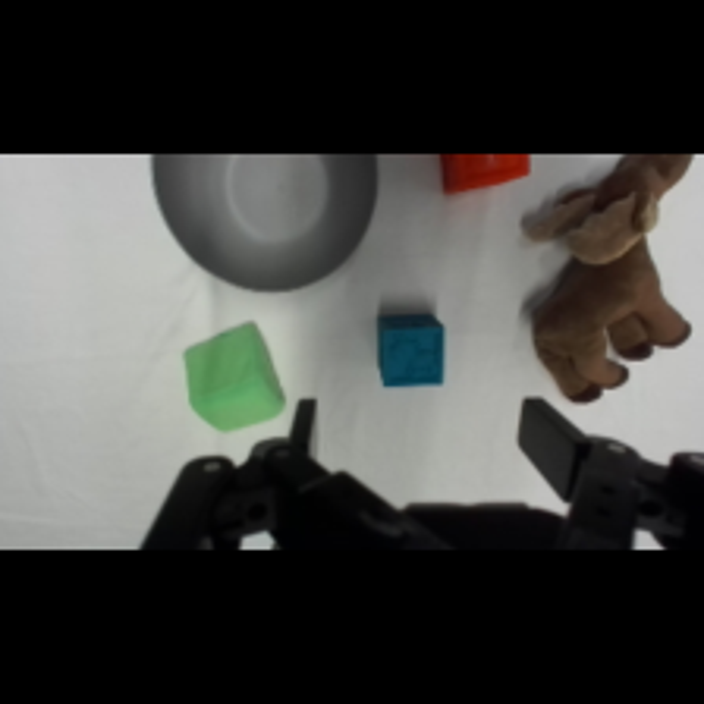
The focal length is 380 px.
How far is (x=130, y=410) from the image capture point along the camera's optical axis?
1.377 ft

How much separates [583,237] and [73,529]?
635 mm

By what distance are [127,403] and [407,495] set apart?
0.33 meters

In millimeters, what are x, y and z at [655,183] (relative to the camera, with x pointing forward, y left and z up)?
(296, -235, 135)

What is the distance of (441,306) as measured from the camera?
0.38 meters

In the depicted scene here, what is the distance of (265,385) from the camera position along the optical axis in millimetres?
371

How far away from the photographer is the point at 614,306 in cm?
32.2

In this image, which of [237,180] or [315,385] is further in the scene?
[315,385]

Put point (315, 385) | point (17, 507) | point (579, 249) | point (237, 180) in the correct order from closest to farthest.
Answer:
point (579, 249) < point (237, 180) < point (315, 385) < point (17, 507)

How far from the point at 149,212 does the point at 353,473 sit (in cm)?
34.4

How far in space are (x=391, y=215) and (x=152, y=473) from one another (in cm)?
39.1

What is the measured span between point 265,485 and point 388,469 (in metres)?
0.36

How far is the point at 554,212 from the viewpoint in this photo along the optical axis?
13.33 inches

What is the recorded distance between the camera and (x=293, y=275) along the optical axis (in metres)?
0.34

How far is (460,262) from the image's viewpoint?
1.212 ft

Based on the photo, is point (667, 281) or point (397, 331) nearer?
point (397, 331)

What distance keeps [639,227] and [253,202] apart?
12.73 inches

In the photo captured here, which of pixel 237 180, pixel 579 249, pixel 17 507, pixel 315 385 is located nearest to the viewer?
pixel 579 249

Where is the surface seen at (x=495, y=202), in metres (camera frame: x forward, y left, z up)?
(0.354, -0.132, 0.144)

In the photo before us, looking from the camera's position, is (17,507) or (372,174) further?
(17,507)

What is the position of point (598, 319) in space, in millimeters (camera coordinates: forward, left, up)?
(325, -210, 32)

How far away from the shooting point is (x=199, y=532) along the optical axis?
3.17 inches

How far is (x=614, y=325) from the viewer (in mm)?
368
